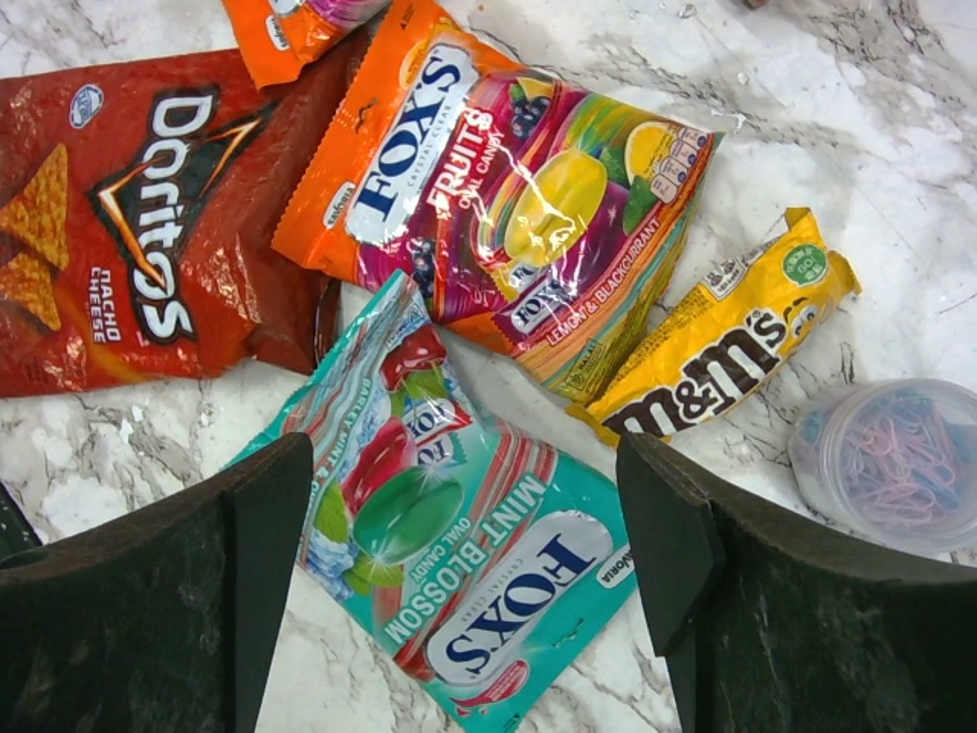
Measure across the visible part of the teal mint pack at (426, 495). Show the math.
Physical span: about 16.7 cm
Edges: (310, 379), (581, 650)
Apparent span = sqrt((581 - 310)^2 + (650 - 379)^2) = 383 px
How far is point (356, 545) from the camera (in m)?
0.25
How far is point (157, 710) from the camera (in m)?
0.08
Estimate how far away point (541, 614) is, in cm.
24.4
